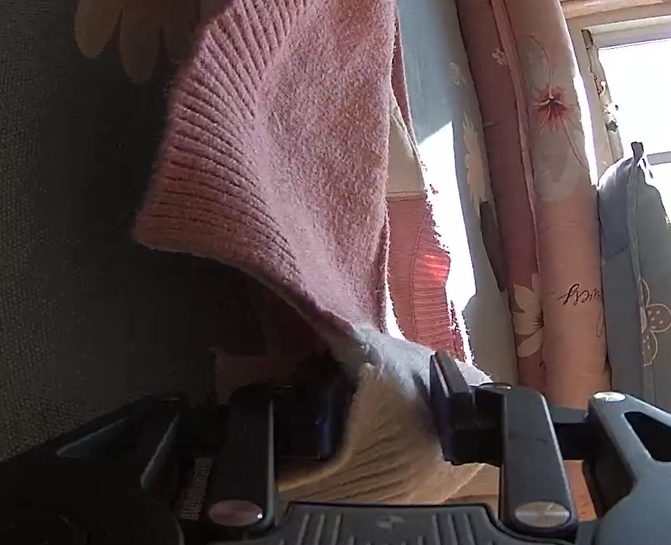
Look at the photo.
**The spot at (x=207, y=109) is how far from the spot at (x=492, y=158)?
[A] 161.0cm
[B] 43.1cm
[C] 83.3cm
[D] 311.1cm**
C

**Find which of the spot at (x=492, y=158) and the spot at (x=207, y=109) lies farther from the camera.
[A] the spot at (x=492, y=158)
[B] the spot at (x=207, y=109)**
A

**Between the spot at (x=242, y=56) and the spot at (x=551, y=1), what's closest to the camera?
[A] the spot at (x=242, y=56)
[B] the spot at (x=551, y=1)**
A

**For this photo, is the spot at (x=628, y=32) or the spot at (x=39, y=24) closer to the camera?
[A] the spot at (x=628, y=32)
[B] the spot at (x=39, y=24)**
B

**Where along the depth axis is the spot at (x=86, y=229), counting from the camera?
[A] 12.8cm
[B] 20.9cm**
A

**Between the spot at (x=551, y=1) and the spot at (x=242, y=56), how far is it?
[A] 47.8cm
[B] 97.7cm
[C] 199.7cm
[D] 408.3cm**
B

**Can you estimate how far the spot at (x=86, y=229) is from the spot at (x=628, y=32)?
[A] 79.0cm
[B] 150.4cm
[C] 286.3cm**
C

